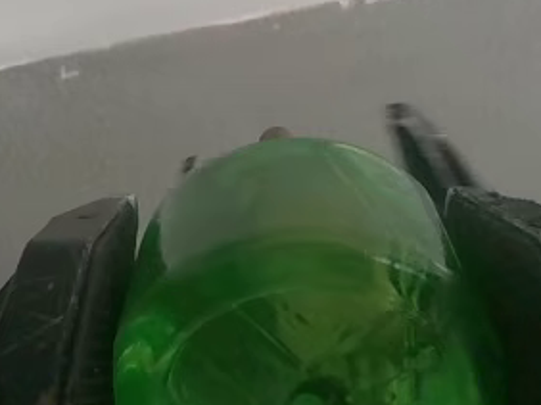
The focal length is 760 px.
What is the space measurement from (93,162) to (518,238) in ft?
1.932

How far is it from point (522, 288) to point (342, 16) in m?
0.557

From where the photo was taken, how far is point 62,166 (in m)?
0.638

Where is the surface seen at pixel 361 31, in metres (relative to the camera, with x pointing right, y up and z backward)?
(0.074, 0.140, -0.616)

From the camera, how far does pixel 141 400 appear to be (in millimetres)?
76

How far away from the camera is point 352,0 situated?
0.606m

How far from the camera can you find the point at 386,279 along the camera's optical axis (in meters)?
0.072

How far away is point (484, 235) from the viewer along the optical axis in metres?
0.084

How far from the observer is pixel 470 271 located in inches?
3.41

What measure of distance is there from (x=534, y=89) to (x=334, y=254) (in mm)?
632

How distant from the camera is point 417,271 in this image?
0.237 feet

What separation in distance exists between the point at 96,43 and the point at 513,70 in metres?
0.349

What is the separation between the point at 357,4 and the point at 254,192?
21.64 inches

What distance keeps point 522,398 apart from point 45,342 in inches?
1.81

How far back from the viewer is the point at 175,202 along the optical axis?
92mm

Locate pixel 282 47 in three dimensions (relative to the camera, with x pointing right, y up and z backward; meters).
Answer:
(0.010, 0.127, -0.612)

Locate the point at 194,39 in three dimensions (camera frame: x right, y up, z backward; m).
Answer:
(-0.061, 0.131, -0.601)

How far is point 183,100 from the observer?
621 mm
